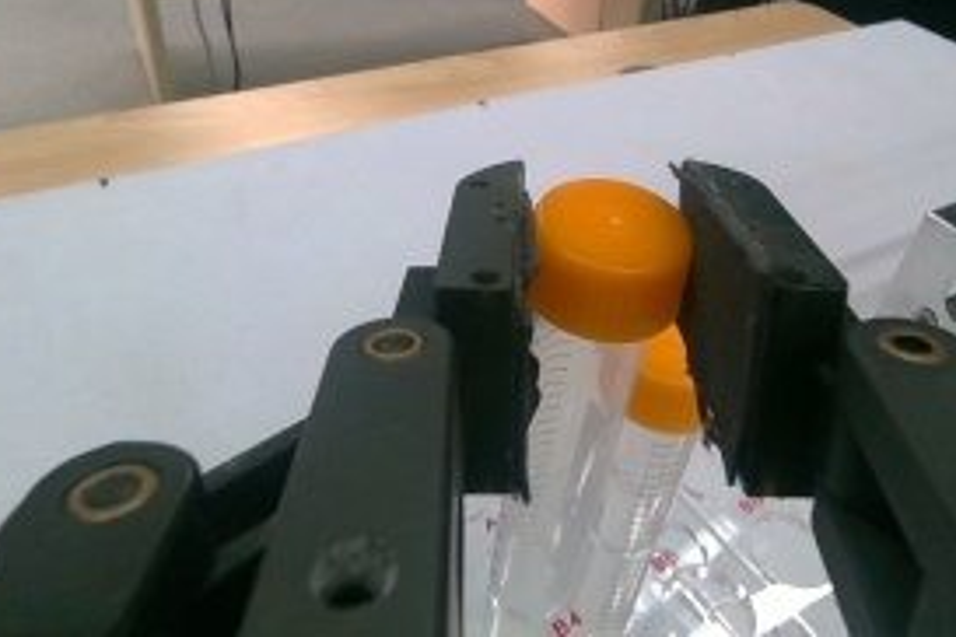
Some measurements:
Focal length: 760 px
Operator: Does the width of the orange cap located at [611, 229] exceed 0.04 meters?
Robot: no
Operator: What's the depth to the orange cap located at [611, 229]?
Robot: The depth is 0.102 meters.
